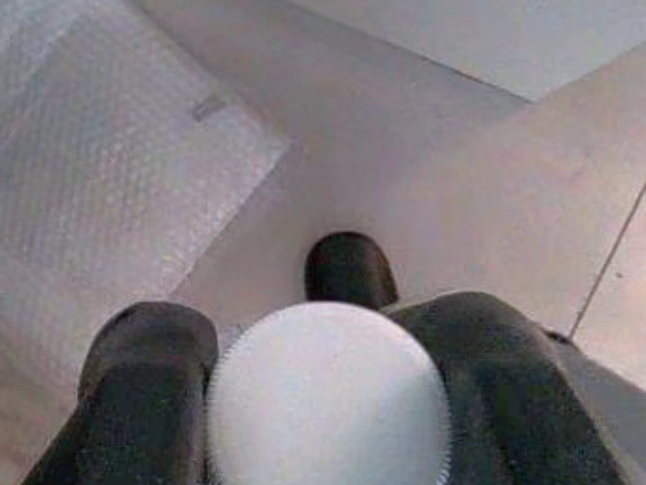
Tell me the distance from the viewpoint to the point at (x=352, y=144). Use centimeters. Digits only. 61.9
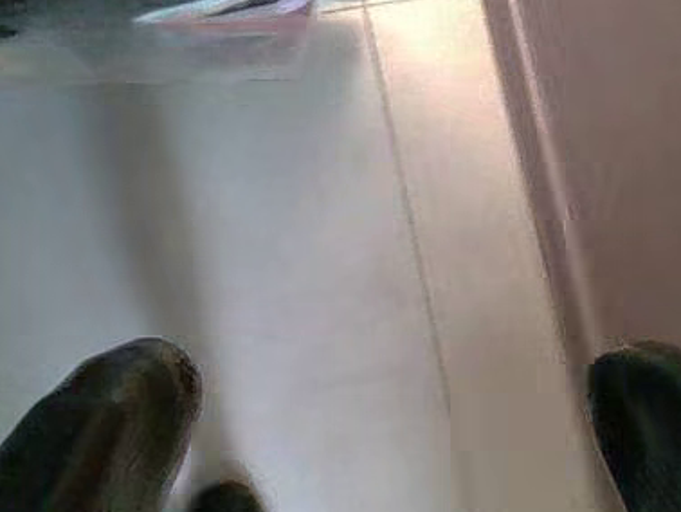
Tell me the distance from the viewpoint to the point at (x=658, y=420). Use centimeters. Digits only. 8.3
